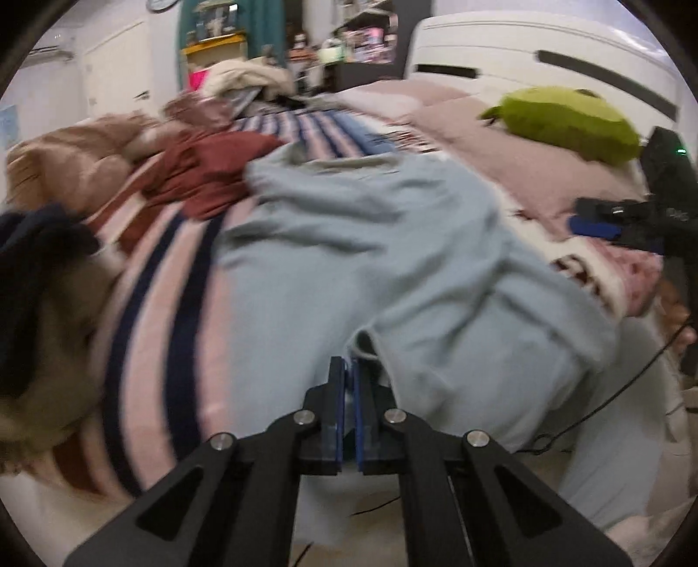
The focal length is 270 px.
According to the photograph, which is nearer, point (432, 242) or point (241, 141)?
point (432, 242)

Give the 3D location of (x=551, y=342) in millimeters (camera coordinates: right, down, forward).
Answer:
(171, 40, 174)

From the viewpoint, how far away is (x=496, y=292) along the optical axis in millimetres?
207

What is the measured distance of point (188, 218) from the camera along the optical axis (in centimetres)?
32.8

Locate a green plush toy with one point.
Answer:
(567,124)

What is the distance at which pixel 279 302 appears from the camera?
0.20 metres

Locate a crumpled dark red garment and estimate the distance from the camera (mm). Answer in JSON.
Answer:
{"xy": [205, 175], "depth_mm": 352}

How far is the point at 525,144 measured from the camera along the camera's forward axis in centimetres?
40.7

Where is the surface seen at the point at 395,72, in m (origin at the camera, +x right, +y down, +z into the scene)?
(0.289, -1.319, 1.160)

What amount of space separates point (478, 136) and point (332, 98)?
889 mm

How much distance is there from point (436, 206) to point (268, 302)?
0.668ft

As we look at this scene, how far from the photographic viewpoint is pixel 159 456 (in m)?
0.13

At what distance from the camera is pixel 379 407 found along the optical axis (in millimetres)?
87

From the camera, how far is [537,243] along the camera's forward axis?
287 mm

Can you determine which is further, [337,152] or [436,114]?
[436,114]

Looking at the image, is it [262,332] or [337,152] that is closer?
[262,332]

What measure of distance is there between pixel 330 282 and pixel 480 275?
125 millimetres

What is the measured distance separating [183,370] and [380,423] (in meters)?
0.16

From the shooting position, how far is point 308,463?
6.4 cm

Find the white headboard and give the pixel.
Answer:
(545,52)
